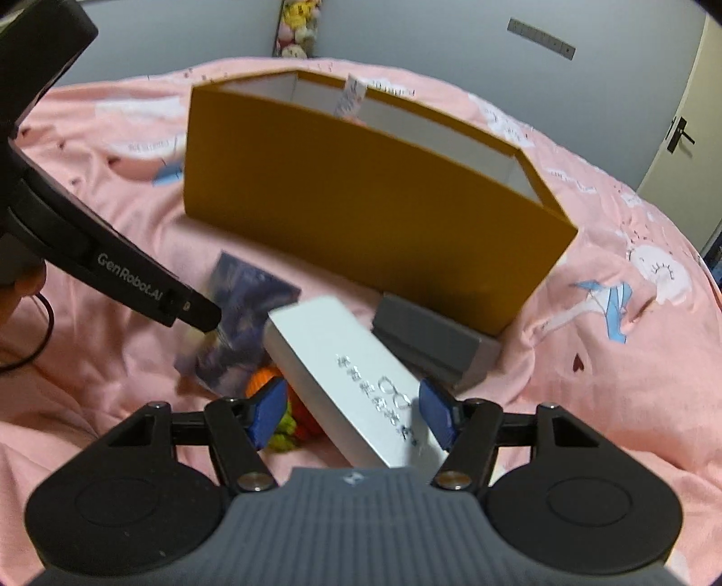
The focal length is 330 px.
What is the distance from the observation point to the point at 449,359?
0.191 metres

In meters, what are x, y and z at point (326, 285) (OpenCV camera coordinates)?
(-0.021, -0.013, 0.254)

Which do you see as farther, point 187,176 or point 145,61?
point 145,61

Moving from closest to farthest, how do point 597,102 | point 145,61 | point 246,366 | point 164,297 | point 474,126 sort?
1. point 164,297
2. point 246,366
3. point 474,126
4. point 145,61
5. point 597,102

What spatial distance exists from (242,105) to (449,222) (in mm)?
161

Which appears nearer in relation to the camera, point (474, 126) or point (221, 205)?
point (221, 205)

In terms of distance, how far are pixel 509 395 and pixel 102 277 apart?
0.241m

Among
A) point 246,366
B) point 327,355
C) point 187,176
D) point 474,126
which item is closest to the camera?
point 327,355

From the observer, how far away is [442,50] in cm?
157.9

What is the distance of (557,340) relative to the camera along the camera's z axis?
242 mm

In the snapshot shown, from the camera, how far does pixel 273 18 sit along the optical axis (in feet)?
5.115

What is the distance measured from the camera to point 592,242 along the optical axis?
32.0cm

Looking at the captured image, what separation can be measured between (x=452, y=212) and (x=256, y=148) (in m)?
0.140

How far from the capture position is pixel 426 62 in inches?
65.71

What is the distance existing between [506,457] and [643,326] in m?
0.204

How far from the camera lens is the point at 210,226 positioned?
26.1 centimetres

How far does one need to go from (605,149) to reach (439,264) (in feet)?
7.079

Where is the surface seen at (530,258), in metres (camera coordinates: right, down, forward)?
(0.123, -0.031, 0.213)

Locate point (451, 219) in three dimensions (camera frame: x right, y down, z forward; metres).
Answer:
(0.064, -0.055, 0.212)

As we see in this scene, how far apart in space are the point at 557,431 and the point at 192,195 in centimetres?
28.5

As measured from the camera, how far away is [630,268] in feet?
0.895

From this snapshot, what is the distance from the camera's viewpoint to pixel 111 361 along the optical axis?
0.202 m

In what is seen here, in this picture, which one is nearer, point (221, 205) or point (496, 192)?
point (496, 192)
